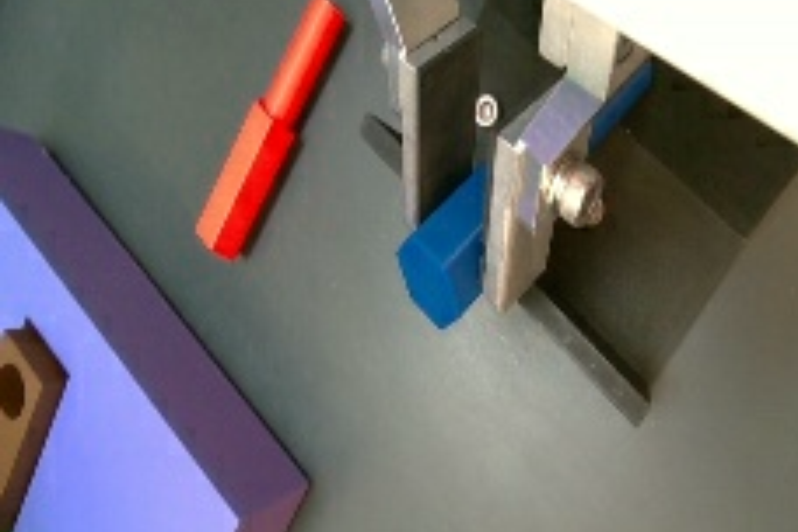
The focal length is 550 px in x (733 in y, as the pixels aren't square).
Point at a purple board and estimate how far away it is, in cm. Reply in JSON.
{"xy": [159, 502], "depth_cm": 22.7}
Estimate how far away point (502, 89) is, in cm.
21.8
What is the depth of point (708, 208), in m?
0.194
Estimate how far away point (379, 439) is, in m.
0.251
